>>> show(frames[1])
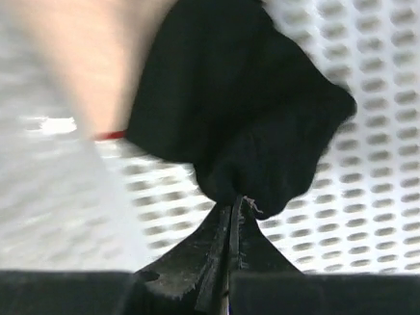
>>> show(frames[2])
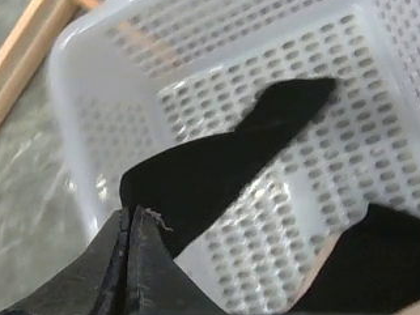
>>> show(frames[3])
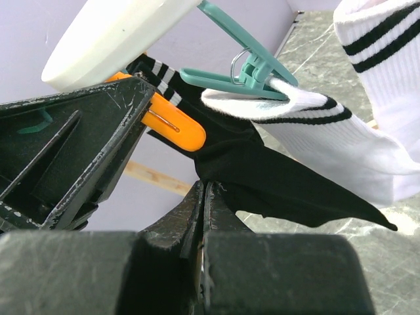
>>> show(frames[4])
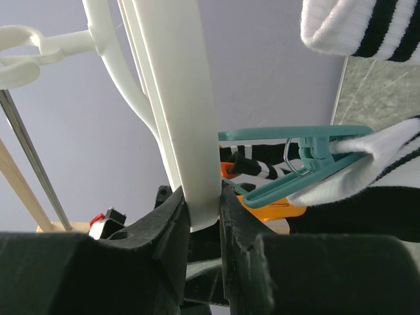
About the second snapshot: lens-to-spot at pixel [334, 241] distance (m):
0.39
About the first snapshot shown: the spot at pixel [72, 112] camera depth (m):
0.20
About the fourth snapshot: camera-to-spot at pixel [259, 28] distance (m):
0.57
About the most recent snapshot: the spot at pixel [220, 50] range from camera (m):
0.57
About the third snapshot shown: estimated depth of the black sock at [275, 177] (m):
0.16
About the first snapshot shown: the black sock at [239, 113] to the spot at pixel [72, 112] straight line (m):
0.09
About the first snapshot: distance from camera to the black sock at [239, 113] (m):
0.17
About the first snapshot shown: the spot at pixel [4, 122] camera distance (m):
0.21
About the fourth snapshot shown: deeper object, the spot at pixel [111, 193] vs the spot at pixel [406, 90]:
spot at pixel [111, 193]
